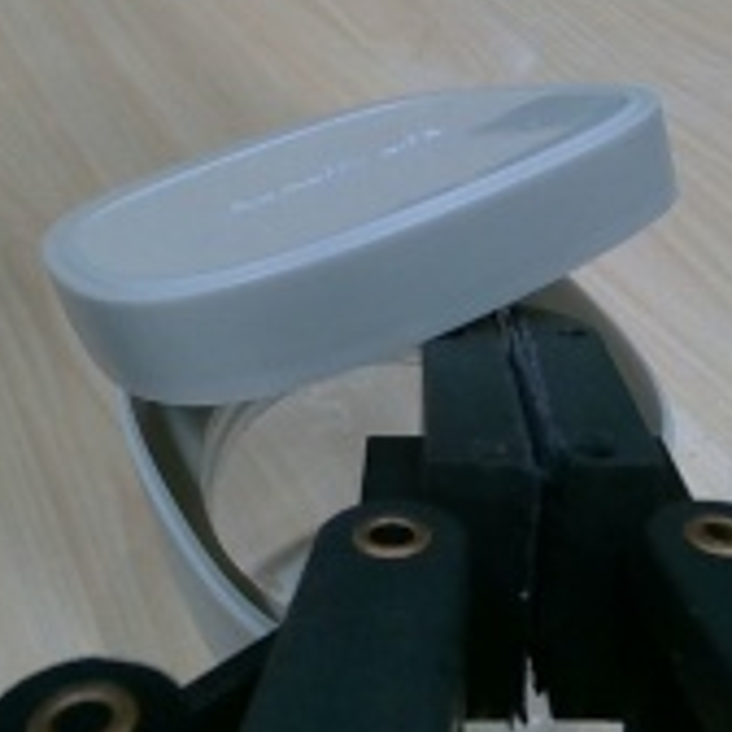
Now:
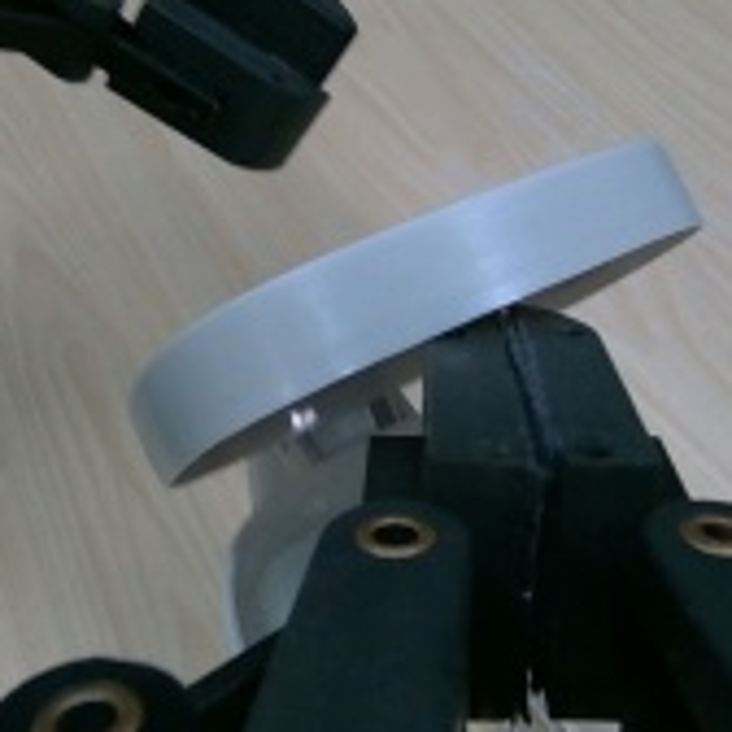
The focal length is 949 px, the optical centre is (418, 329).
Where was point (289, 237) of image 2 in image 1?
[229, 131]
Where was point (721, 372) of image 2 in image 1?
[669, 240]
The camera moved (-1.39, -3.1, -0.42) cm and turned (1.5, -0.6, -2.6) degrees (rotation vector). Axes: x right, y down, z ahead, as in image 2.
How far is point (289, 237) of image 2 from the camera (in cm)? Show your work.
Match in image 1: (229, 131)
Lens distortion: small
Corrected for the turn = (229, 131) rotated by (-1.5, 0.6, 2.6) degrees = (249, 149)
Parallax in y = 149 − 237 = -88 px
Pixels from centre = 149 − 329 = -180 px
Depth = (focal length × move down − pixels from centre × move ahead) ÷ parallax = (949 × (-3.1) − (-180) × (-0.42)) ÷ (-88) = (-2941.9 − 75.6) ÷ (-88) = -3017.5 ÷ (-88) = 34.3 cm
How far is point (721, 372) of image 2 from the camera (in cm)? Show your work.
Match in image 1: (669, 240)
Lens distortion: small
Corrected for the turn = (669, 240) rotated by (-1.5, 0.6, 2.6) degrees = (682, 276)
Parallax in y = 276 − 372 = -96 px
Pixels from centre = 276 − 329 = -53 px
Depth = (focal length × move down − pixels from centre × move ahead) ÷ parallax = (949 × (-3.1) − (-53) × (-0.42)) ÷ (-96) = (-2941.9 − 22.26) ÷ (-96) = -2964.16 ÷ (-96) = 30.9 cm
